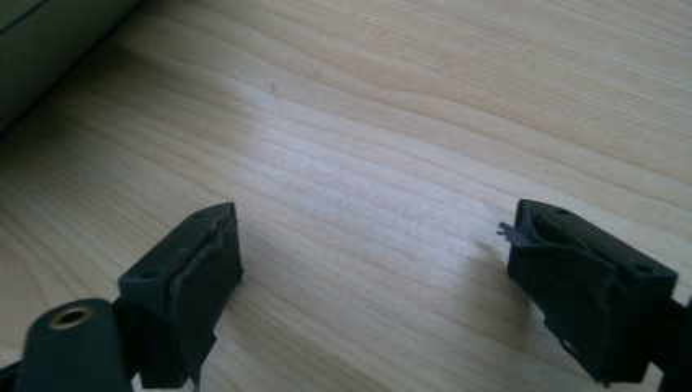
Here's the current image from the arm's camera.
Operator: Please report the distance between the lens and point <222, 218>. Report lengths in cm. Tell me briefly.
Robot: From the viewpoint of this photo, point <222, 218> is 8.1 centimetres away.
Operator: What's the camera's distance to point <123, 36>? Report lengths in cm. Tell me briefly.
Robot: From the viewpoint of this photo, point <123, 36> is 15.0 centimetres away.
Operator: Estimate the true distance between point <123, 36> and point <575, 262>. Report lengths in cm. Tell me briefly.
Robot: The vector from point <123, 36> to point <575, 262> has a length of 18.1 centimetres.
